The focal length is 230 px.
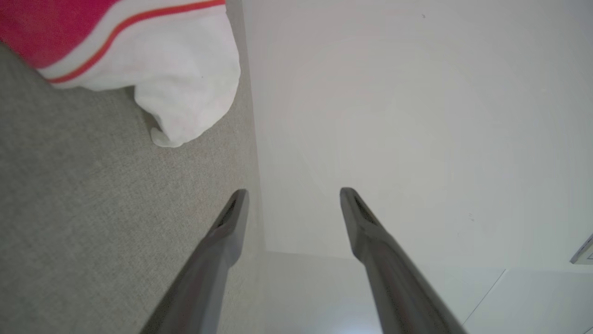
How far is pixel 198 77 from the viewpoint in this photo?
16.7 centimetres

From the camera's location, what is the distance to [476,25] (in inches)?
16.63

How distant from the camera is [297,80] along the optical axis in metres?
0.54

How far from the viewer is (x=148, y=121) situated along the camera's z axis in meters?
0.15

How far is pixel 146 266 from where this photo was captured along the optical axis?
0.17m

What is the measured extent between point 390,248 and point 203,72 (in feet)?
0.55

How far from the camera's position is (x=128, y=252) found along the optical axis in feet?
0.49

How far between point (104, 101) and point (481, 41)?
60.3 centimetres

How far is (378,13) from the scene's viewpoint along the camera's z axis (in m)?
0.44

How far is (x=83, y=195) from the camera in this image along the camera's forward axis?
11.9 cm

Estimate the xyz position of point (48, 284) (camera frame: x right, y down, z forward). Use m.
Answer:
(-0.123, 0.061, 0.106)

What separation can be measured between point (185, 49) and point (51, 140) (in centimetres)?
8.9

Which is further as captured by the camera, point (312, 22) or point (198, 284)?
point (312, 22)

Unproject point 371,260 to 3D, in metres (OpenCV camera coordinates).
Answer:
(0.024, 0.031, 0.072)

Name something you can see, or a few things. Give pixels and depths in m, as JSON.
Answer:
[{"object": "sleeve", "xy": [186, 70], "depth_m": 0.154}]

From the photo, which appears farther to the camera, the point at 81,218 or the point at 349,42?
the point at 349,42

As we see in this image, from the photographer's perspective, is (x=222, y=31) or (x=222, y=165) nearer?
(x=222, y=31)

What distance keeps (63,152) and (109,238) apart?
5.8cm
